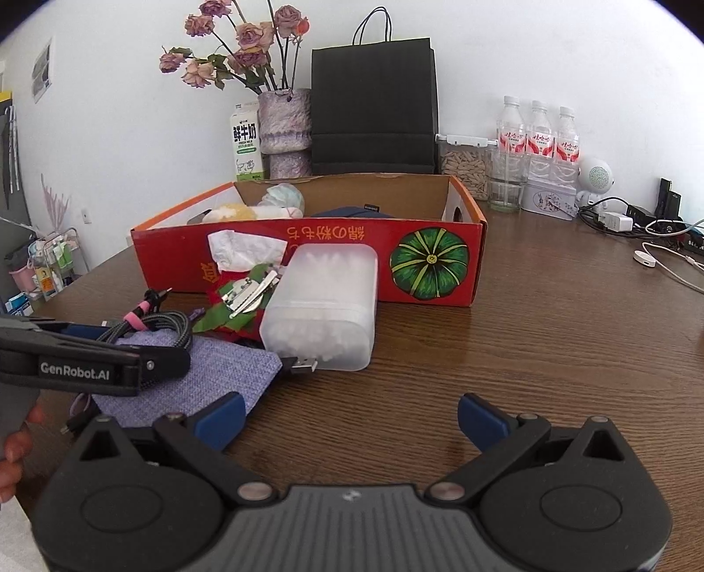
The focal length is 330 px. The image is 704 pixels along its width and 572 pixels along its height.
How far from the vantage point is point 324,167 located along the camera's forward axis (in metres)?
0.636

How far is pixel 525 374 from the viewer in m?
0.187

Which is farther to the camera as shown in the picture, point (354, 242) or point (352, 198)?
point (352, 198)

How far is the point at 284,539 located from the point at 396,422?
12.9 centimetres

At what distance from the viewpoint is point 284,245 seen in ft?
0.796

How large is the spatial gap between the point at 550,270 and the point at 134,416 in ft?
1.309

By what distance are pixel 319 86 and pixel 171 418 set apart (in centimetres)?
68.3

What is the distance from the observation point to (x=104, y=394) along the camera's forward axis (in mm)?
119

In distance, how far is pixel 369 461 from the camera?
146mm

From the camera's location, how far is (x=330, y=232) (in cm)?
23.6

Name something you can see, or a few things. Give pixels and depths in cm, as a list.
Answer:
- pouch [211, 374]: 18.2 cm

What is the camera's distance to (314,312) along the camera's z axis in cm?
18.1

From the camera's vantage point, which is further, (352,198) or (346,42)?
(346,42)

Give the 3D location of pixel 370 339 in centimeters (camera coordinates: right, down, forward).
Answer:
(1.0, 1.2, 18.4)

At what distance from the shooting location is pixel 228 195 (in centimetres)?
43.7

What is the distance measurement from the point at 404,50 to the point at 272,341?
59.5 centimetres

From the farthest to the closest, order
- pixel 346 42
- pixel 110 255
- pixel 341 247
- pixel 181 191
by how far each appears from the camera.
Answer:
pixel 110 255 > pixel 181 191 > pixel 346 42 > pixel 341 247

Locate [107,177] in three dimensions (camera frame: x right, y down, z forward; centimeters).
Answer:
(-104.7, -59.8, 100.9)
